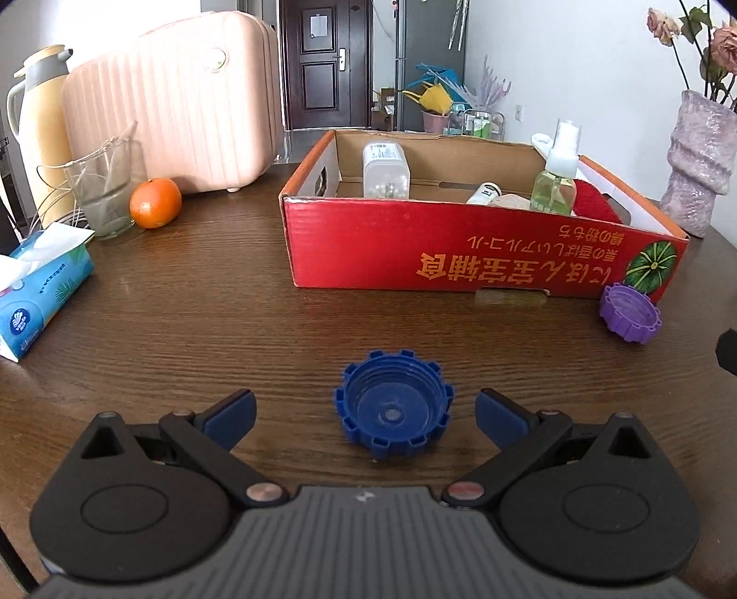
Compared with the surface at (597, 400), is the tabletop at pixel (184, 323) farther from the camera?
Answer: Yes.
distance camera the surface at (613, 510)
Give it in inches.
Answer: It's about 1.7 inches away.
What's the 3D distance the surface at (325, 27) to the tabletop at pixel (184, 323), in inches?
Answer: I'd say 181.1 inches.
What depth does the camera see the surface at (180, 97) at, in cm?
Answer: Depth: 29.4 centimetres.
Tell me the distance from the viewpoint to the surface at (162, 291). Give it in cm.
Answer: I'd estimate 24.1 centimetres.
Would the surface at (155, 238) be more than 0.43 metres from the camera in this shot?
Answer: No.
